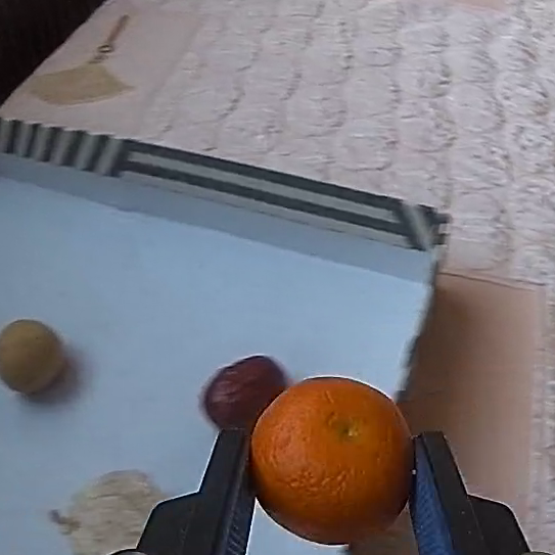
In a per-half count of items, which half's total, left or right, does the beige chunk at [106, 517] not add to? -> Right.
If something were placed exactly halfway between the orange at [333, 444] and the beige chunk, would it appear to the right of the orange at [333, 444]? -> No.
